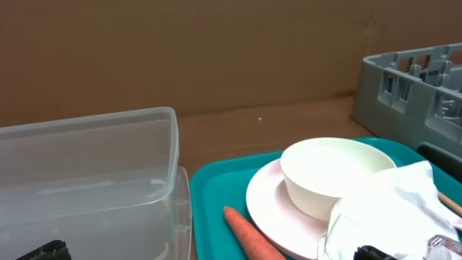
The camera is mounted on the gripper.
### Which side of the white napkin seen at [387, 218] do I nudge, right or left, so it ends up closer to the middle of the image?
Right

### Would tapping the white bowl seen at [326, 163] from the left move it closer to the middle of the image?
No

